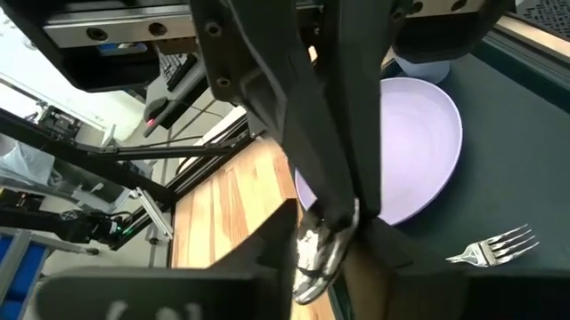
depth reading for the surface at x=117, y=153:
25.3 inches.
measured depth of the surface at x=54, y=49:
4.0 inches.
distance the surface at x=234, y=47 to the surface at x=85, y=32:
2.0 inches.
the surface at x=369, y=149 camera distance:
3.0 inches.
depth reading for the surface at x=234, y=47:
3.7 inches.
